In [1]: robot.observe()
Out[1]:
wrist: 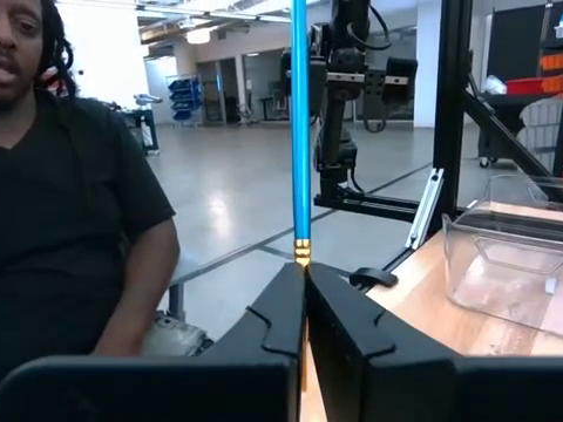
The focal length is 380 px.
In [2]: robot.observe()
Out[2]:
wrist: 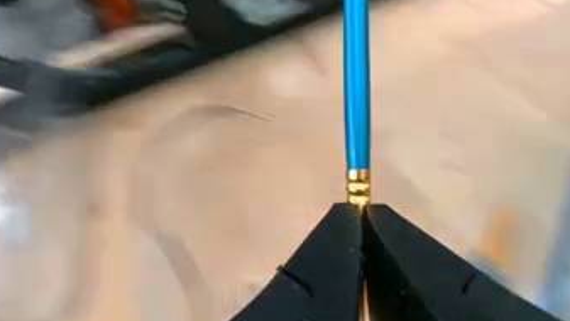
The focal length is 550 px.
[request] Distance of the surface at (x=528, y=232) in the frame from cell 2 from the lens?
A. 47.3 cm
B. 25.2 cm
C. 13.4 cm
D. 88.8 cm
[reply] B. 25.2 cm
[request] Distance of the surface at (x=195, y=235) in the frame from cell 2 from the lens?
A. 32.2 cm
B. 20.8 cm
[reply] A. 32.2 cm
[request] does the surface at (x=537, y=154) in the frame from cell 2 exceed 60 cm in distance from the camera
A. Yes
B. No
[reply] B. No
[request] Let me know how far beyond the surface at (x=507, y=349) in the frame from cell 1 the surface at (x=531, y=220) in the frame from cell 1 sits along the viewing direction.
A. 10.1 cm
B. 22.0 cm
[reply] B. 22.0 cm
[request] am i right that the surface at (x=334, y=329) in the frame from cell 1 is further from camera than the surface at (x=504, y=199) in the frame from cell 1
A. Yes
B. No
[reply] B. No
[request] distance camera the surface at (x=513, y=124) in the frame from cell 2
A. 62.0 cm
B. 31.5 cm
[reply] B. 31.5 cm
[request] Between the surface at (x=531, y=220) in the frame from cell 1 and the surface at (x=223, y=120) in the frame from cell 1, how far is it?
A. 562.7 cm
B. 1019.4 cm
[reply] A. 562.7 cm
